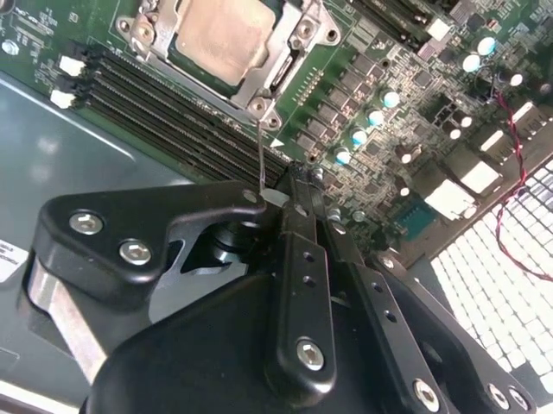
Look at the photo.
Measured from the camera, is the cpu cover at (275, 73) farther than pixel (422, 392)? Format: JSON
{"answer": true}
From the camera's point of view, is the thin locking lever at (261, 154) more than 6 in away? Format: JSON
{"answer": true}
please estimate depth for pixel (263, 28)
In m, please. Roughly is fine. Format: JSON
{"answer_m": 0.17}
